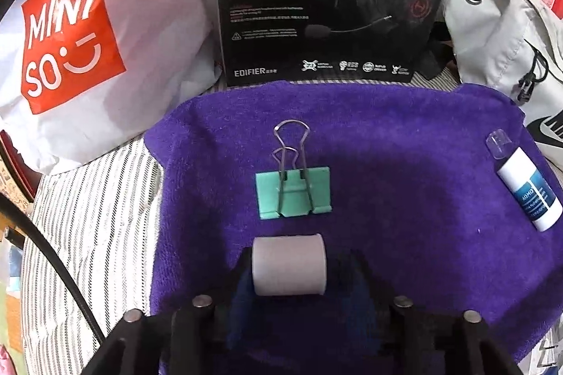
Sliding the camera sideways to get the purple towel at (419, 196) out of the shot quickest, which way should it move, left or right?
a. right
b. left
b. left
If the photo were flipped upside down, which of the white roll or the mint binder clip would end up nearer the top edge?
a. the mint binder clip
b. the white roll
b. the white roll
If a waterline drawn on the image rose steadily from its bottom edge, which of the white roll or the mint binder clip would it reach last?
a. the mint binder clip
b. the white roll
a. the mint binder clip
